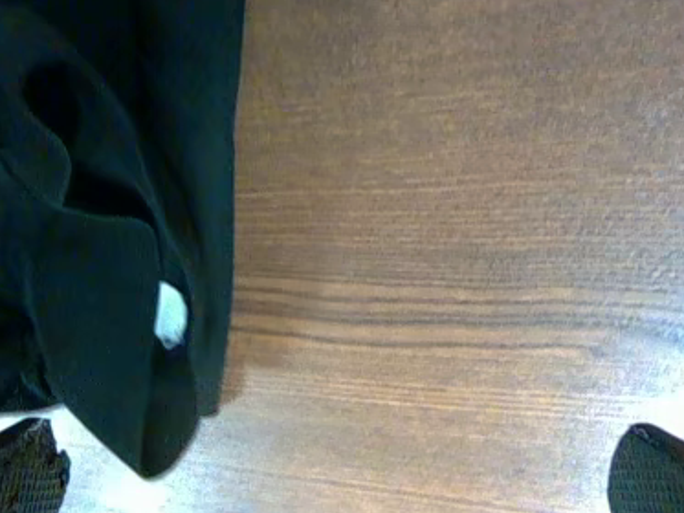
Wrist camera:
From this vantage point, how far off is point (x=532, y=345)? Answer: ~243 millimetres
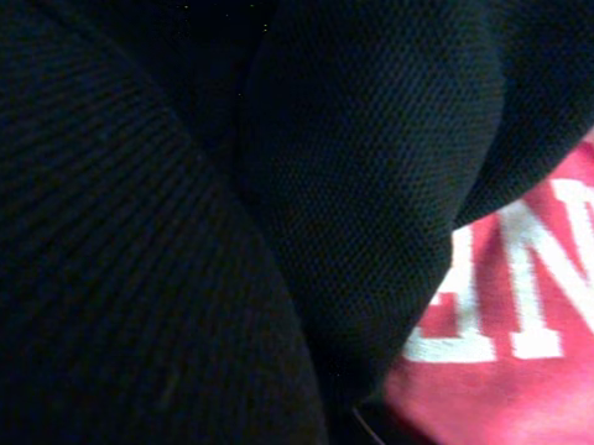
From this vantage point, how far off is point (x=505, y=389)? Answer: ~94 millimetres
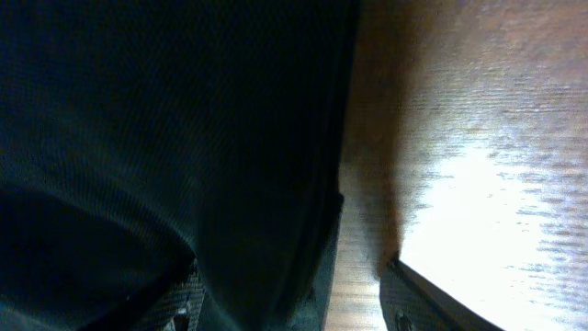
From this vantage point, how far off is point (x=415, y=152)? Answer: ~75 millimetres
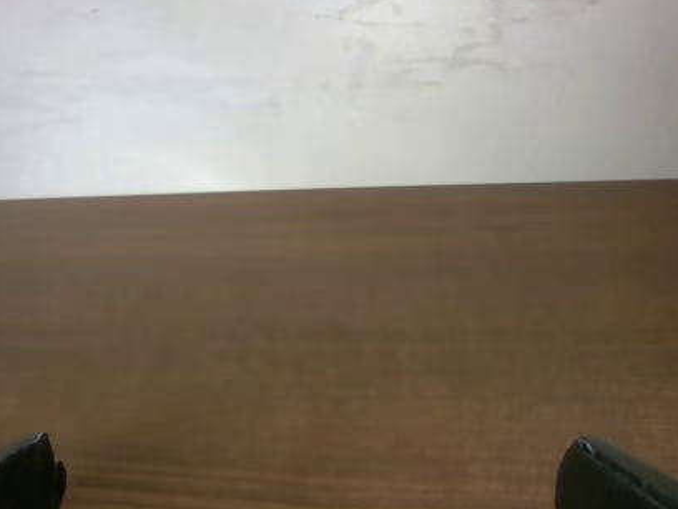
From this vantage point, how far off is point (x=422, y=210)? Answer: ~567 millimetres
